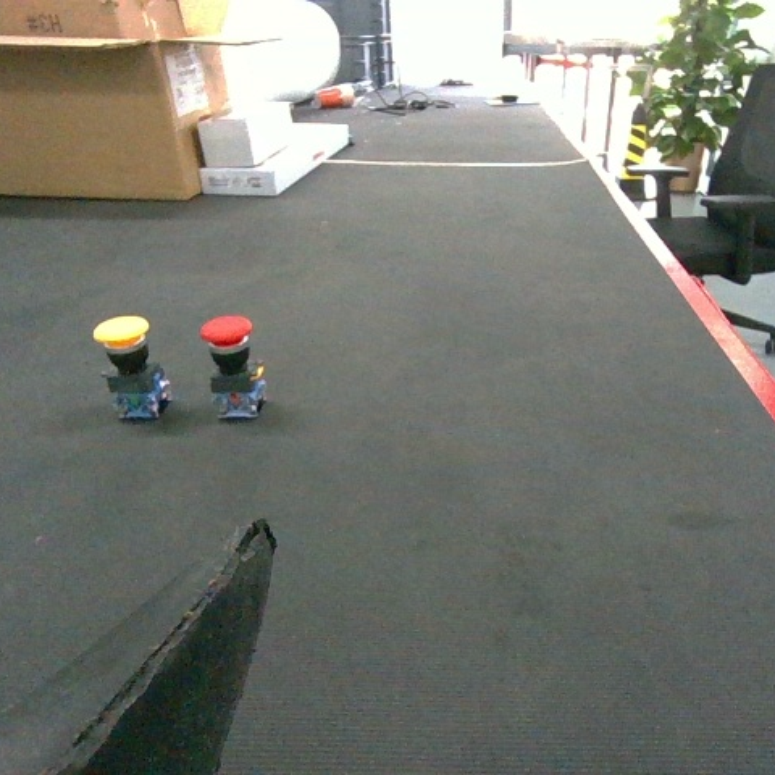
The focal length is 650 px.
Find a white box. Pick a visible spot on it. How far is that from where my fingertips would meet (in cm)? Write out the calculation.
Where the fingertips would meet: pixel (530, 548), depth ≈ 10.1 cm
White box: pixel (242, 138), depth ≈ 112.0 cm
Ahead = object depth − fingertip depth = 112.0 − 10.1 = 101.9 cm
Right of the fingertips ≈ -40.5 cm
Down from the fingertips ≈ -47.8 cm
Distance = √(ahead² + right² + down²) = √(101.9² + (-40.5)² + (-47.8)²) = 119.6 cm
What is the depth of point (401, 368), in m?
0.608
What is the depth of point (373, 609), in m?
0.362
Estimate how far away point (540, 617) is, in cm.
36.0
